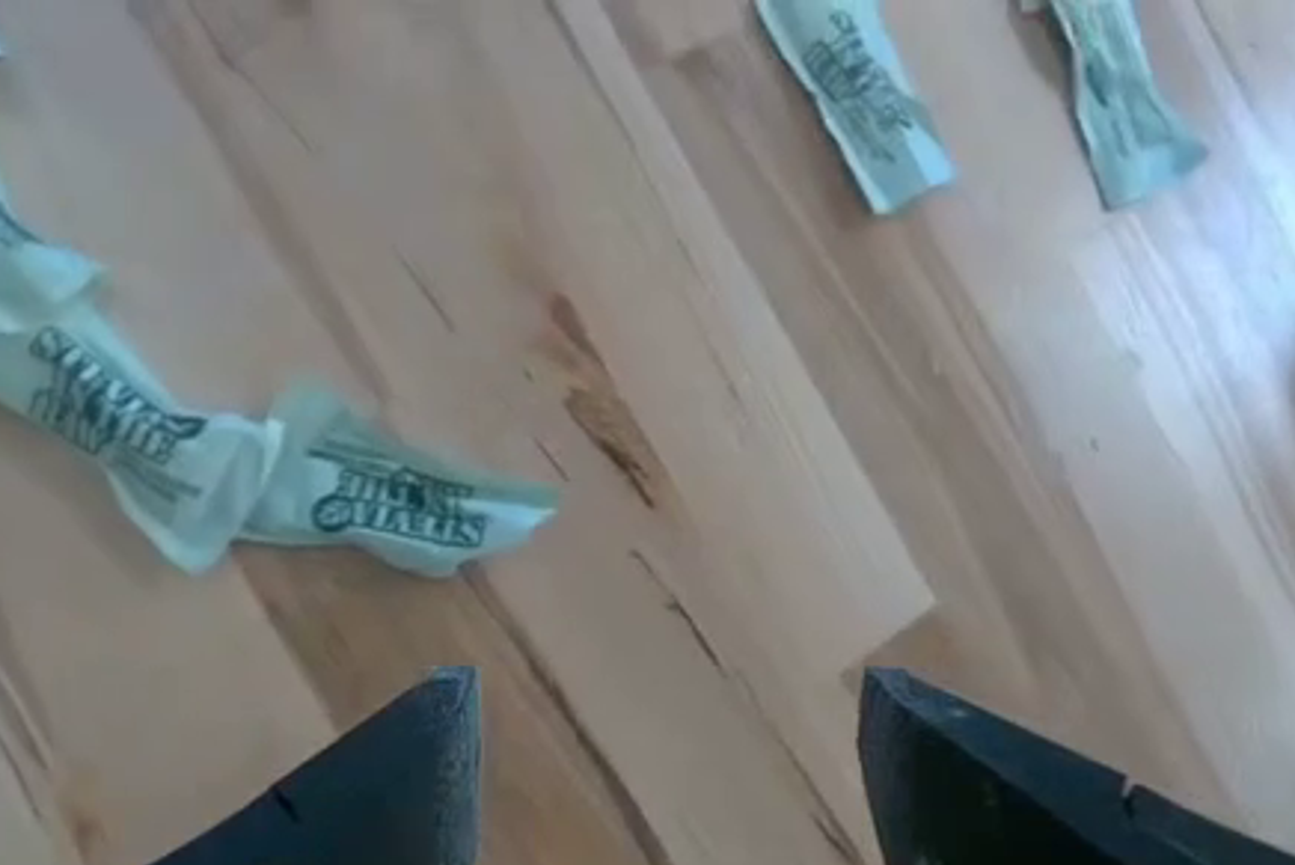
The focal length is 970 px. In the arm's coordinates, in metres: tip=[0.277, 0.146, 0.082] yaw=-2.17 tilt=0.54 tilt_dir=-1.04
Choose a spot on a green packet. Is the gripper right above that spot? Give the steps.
Green packet: at (375, 494)
Where the gripper would land: (525, 681)
Offset right in the picture: about -0.032 m
Offset up in the picture: about 0.036 m
Picture right, in the arm's axes = (cos(yaw), sin(yaw)) = (cos(-2.17), sin(-2.17)) = (-0.564, -0.826)
Picture up, in the arm's axes = (-sin(yaw), cos(yaw)) = (0.826, -0.564)
Move = offset right * picture right + offset up * picture up = -0.032 * (-0.564, -0.826) + 0.036 * (0.826, -0.564) = (0.048, 0.006) m
New position = tip + move = (0.277, 0.146) + (0.048, 0.006) = (0.325, 0.152) m
Distance to move = sqrt(0.048^2 + 0.006^2) = 0.048 m
Lined up (within 0.02 m)? 0.048 >= 0.02, so no
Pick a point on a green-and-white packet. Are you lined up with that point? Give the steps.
Green-and-white packet: at (883, 108)
Where the gripper would land: (525, 681)
Offset right in the picture: about 0.089 m
Offset up in the picture: about 0.142 m
Picture right, in the arm's axes = (cos(yaw), sin(yaw)) = (cos(-2.17), sin(-2.17)) = (-0.564, -0.826)
Picture up, in the arm's axes = (-sin(yaw), cos(yaw)) = (0.826, -0.564)
Move = offset right * picture right + offset up * picture up = 0.089 * (-0.564, -0.826) + 0.142 * (0.826, -0.564) = (0.067, -0.154) m
New position = tip + move = (0.277, 0.146) + (0.067, -0.154) = (0.344, -0.008) m
Distance to move = sqrt(0.067^2 + (-0.154)^2) = 0.168 m
Lined up (within 0.02 m)? 0.168 >= 0.02, so no
